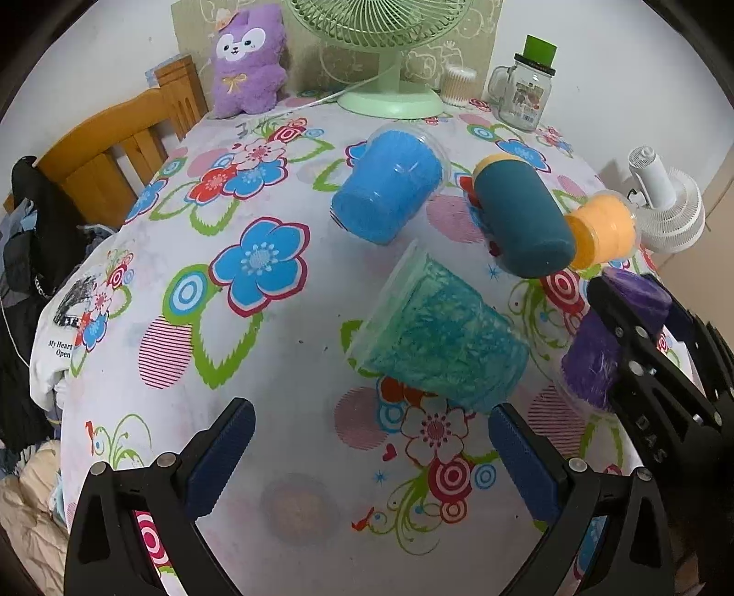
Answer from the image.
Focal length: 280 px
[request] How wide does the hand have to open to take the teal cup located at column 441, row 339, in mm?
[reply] about 56 mm
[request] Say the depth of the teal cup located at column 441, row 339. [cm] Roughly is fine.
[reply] about 12 cm
